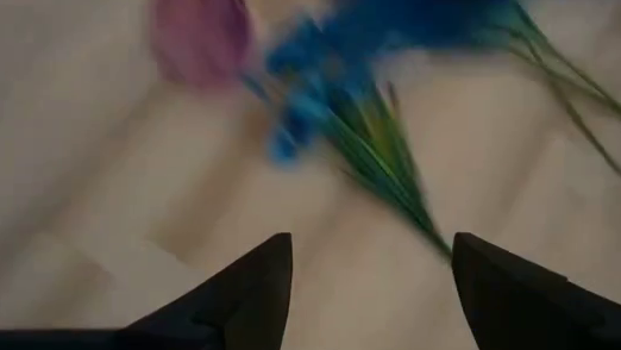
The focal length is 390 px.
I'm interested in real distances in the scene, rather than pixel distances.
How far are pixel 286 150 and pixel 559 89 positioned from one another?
0.280m

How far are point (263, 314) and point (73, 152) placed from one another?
9.31 inches

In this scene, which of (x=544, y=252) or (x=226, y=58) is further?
(x=544, y=252)

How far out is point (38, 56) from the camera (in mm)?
261

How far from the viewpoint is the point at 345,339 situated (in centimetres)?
29.4

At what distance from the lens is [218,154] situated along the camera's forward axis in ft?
0.927

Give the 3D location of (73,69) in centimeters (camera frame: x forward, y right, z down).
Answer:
(26.5, -15.5, -6.9)

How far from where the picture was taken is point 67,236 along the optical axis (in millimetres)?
257

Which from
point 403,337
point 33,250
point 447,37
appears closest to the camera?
point 33,250

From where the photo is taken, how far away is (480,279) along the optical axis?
83mm

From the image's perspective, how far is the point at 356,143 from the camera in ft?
1.007

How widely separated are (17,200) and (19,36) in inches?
4.09

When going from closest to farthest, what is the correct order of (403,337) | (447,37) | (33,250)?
(33,250) < (403,337) < (447,37)

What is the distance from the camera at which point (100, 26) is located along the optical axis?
270 millimetres

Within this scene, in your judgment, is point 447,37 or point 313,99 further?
point 447,37

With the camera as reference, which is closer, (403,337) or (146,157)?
(146,157)

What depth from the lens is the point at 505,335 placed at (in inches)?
2.89

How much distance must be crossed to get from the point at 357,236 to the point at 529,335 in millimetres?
238

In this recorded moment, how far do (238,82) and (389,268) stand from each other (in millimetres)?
185

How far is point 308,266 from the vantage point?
0.956 feet

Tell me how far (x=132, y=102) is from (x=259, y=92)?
86mm

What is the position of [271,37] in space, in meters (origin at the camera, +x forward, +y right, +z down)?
(0.298, -0.029, -0.104)

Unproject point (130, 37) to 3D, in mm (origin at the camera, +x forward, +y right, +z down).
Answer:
(274, -122, -94)
